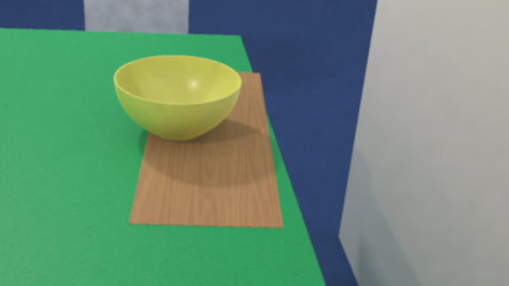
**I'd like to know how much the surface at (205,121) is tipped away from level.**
64°.

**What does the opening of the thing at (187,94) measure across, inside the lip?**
0.20 m.

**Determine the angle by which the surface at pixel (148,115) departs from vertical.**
18°.

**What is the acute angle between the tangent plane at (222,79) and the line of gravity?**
15°.

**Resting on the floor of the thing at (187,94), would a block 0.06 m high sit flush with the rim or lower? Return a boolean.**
True

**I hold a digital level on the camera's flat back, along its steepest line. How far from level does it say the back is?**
62°.

